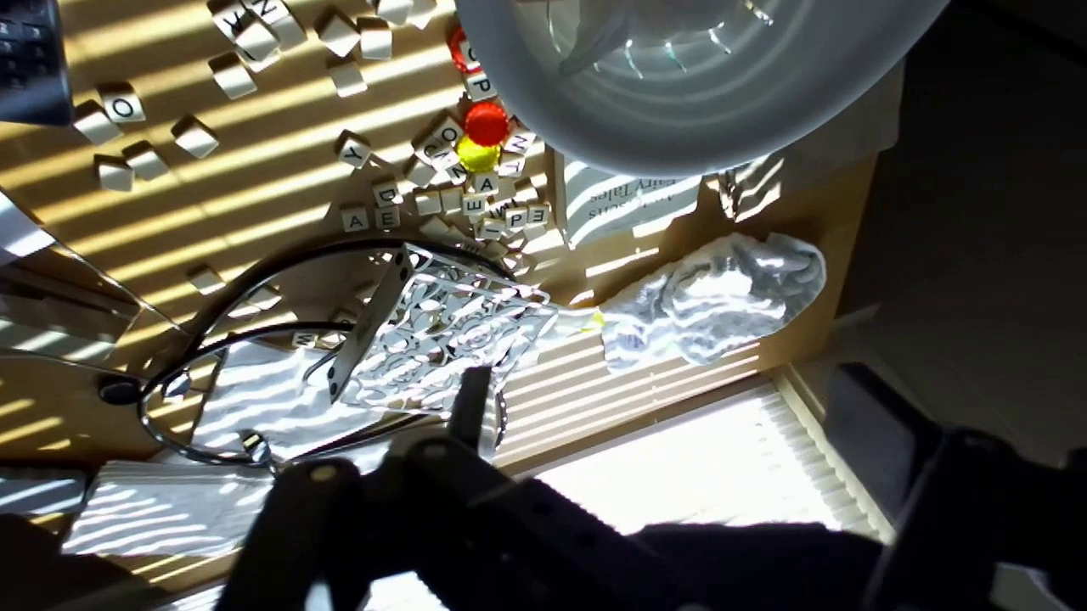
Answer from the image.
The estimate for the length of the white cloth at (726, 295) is 10 inches.
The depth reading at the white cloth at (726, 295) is 25 inches.
